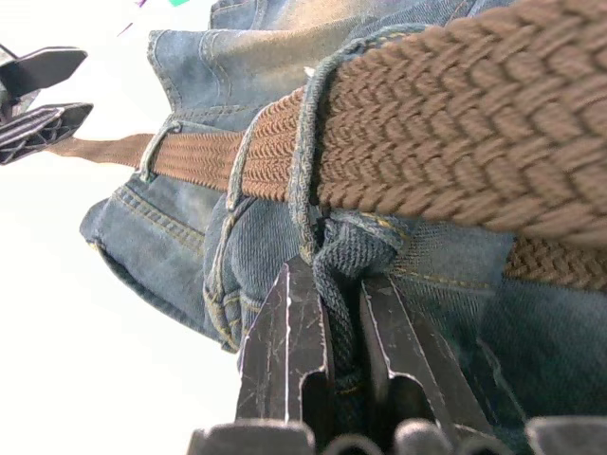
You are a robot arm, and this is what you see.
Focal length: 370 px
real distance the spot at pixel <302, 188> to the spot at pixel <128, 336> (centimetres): 19.2
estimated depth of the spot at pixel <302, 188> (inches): 3.4
